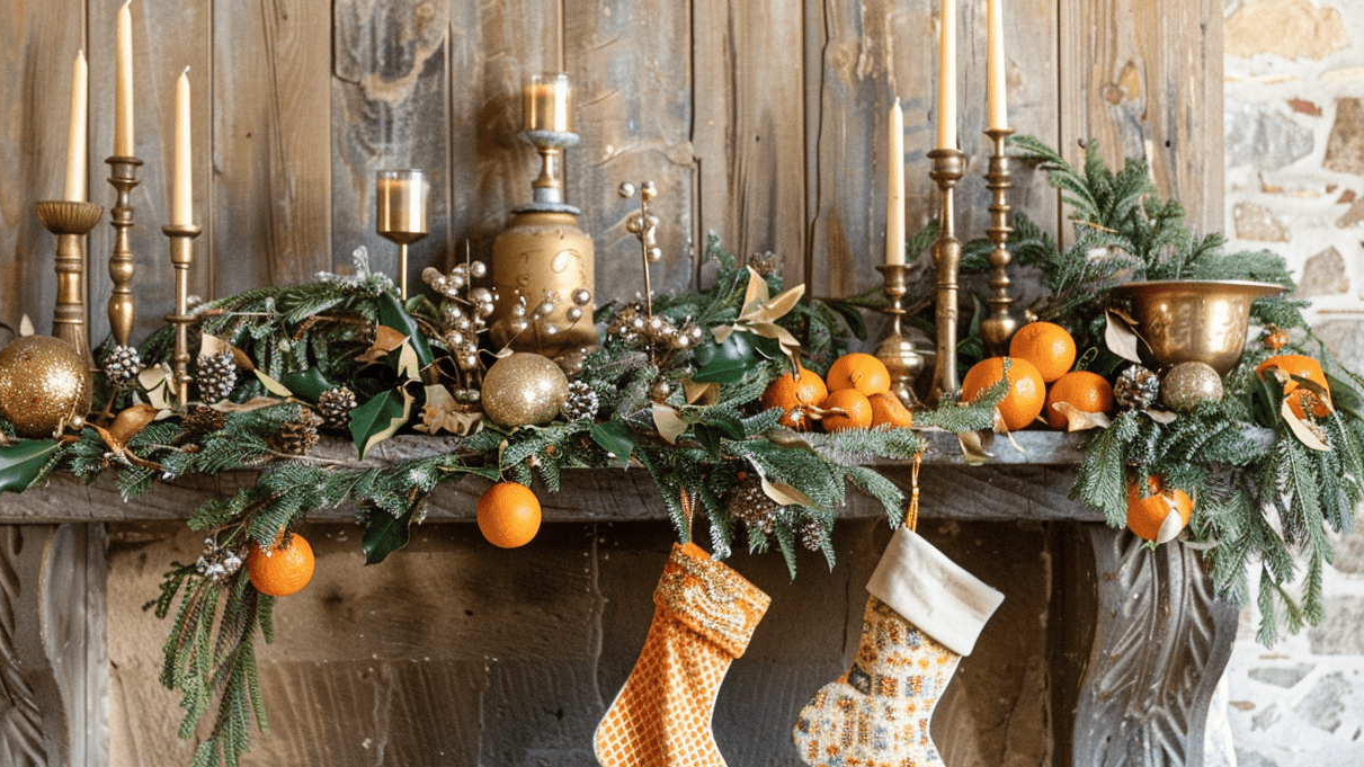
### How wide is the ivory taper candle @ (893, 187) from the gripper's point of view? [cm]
2.0

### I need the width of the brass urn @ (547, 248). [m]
0.122

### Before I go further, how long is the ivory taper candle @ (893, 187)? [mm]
201

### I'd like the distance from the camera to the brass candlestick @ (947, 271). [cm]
187.9

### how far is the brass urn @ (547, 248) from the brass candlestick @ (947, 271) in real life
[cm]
48.8

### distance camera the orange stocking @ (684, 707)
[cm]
183.9

